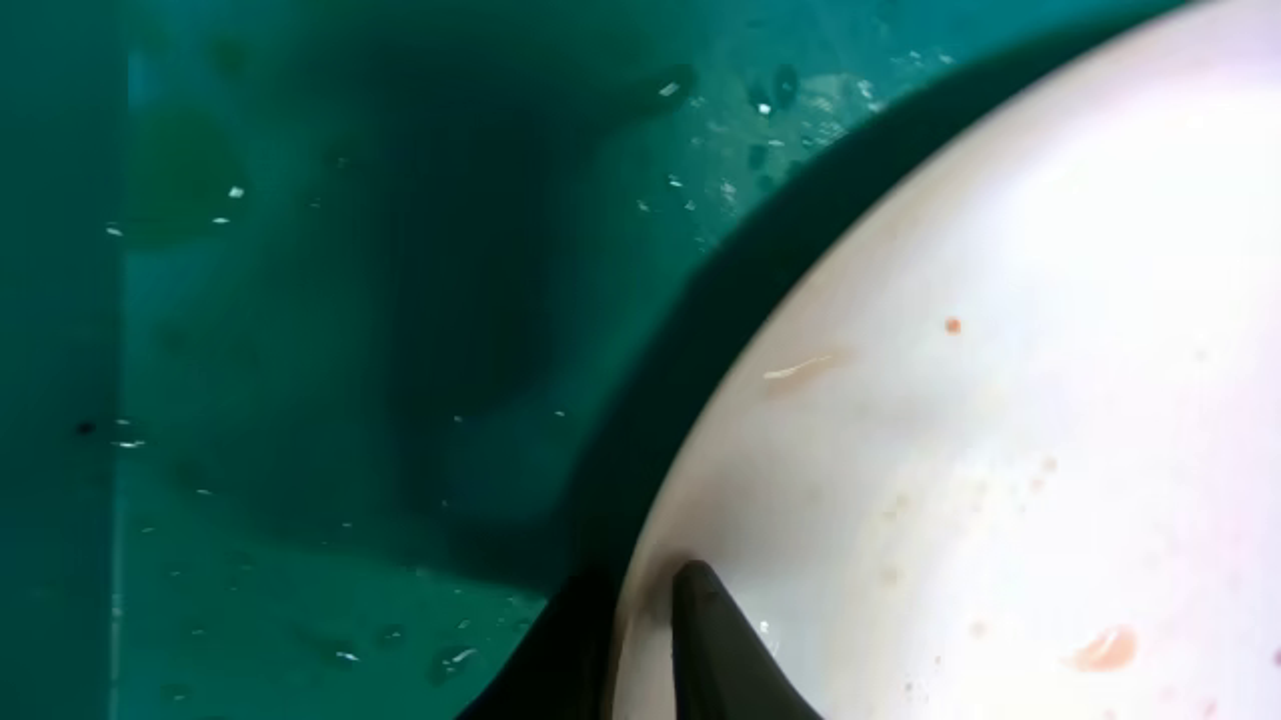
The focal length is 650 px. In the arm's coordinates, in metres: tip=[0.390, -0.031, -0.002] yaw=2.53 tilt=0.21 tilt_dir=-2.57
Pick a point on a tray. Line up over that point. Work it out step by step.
Tray: at (303, 301)
Going straight down, the gripper lands at: (639, 592)
Error right in the image ~ -0.043 m
Error up in the image ~ 0.043 m
Image right, in the arm's axes = (cos(yaw), sin(yaw)) = (cos(2.53), sin(2.53)) = (-0.819, 0.574)
Image up, in the arm's axes = (-sin(yaw), cos(yaw)) = (-0.574, -0.819)
Move = error right * image right + error up * image up = -0.043 * (-0.819, 0.574) + 0.043 * (-0.574, -0.819) = (0.011, -0.060) m
Target = tip + move = (0.390, -0.031) + (0.011, -0.060) = (0.401, -0.091) m
Distance to move = sqrt(0.011**2 + (-0.060)**2) = 0.061 m
Lined up before the move (within 0.02 m)? 0.061 >= 0.02, so no
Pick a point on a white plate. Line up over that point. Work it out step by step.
White plate: at (1001, 403)
Going straight down, the gripper lands at: (639, 592)
Error right in the image ~ 0.052 m
Error up in the image ~ 0.028 m
Image right, in the arm's axes = (cos(yaw), sin(yaw)) = (cos(2.53), sin(2.53)) = (-0.819, 0.574)
Image up, in the arm's axes = (-sin(yaw), cos(yaw)) = (-0.574, -0.819)
Move = error right * image right + error up * image up = 0.052 * (-0.819, 0.574) + 0.028 * (-0.574, -0.819) = (-0.059, 0.007) m
Target = tip + move = (0.390, -0.031) + (-0.059, 0.007) = (0.331, -0.024) m
Distance to move = sqrt((-0.059)**2 + 0.007**2) = 0.059 m
Lined up before the move (within 0.02 m)? 0.059 >= 0.02, so no
